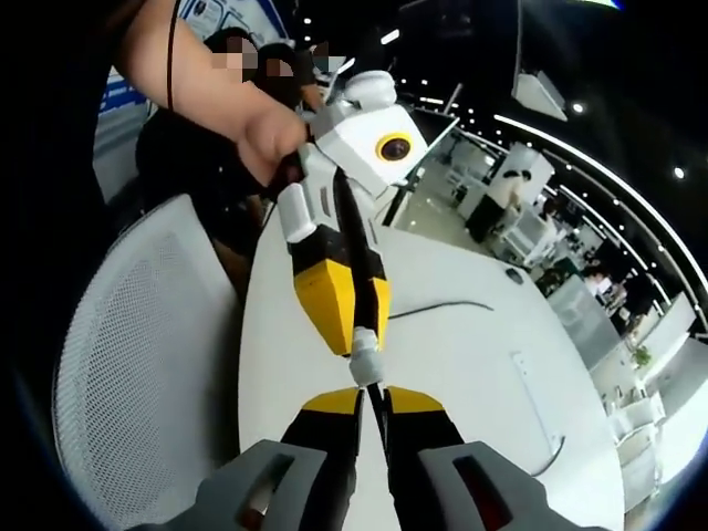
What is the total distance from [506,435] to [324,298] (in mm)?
443

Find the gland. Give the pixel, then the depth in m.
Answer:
[365,355], 0.113 m

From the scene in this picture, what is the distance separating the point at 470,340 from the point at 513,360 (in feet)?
0.507

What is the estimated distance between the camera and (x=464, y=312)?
20.69 inches

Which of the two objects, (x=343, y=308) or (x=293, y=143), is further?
(x=293, y=143)

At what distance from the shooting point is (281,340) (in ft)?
1.001

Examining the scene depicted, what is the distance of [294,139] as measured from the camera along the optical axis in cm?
14.8

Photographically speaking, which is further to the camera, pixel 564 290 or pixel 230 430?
pixel 564 290

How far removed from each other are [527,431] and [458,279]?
0.454 metres

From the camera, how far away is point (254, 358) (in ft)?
0.878

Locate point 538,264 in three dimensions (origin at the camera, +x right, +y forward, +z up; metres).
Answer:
(2.406, 2.595, 0.131)

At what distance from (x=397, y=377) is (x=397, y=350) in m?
0.052

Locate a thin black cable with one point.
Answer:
(376,401)

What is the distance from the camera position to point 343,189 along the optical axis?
0.159 metres

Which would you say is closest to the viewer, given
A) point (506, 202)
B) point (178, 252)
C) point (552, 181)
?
point (178, 252)

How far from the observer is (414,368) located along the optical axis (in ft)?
1.163

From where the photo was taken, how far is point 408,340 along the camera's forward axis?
0.398 m

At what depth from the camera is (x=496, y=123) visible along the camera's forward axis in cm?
383.1

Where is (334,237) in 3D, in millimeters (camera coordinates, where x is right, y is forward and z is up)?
(-16, 125, 20)
